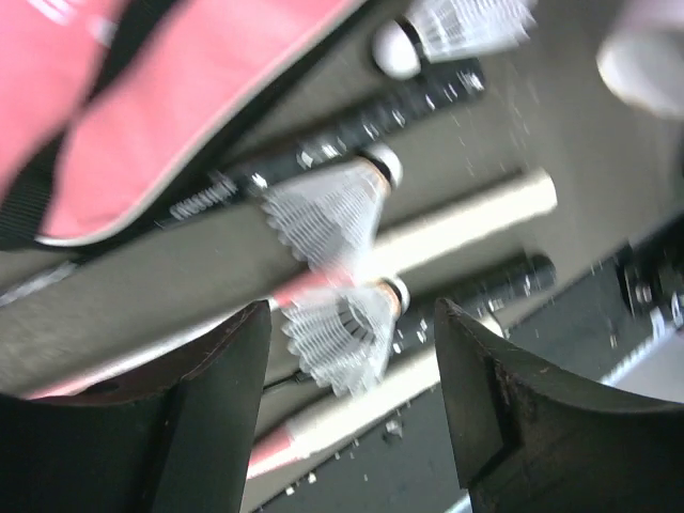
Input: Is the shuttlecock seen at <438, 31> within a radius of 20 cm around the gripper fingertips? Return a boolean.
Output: true
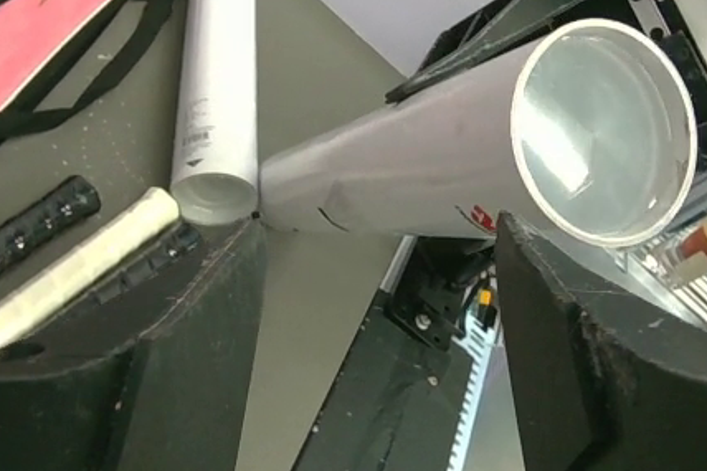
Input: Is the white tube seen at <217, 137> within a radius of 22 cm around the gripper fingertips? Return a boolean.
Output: false
